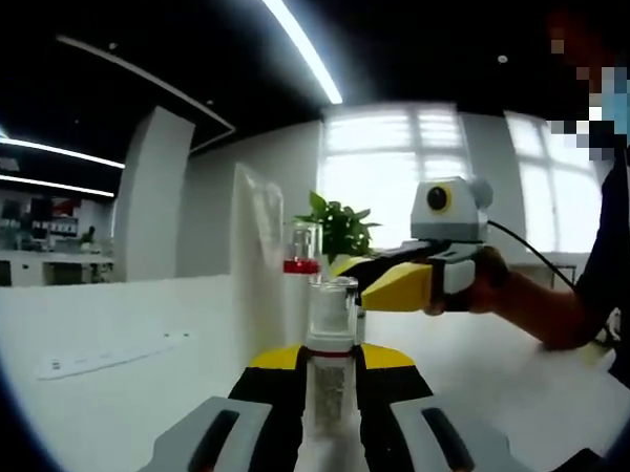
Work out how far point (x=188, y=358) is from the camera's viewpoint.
Approximately 21.8 cm

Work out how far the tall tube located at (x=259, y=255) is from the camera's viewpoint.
Approximately 12.3 cm

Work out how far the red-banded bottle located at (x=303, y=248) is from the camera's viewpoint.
Approximately 21.6 cm

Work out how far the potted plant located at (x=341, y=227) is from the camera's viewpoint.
Approximately 85.3 cm

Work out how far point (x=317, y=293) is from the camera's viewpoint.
Approximately 11.6 cm

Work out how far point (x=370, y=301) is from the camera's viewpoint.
Approximately 10.9 cm

